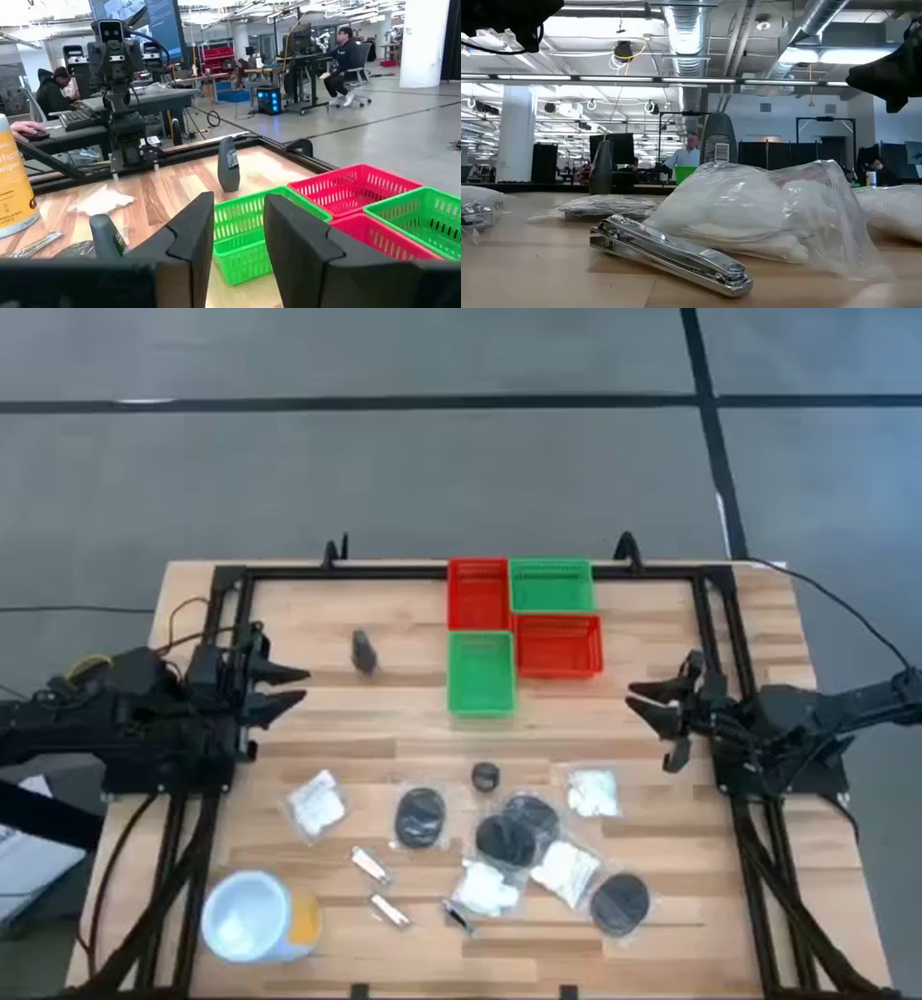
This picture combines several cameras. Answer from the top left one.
Advance the TCP 20 centimeters along its approach direction: would it remain short of the small dark grey bottle @ <229, 164>?
=> Yes
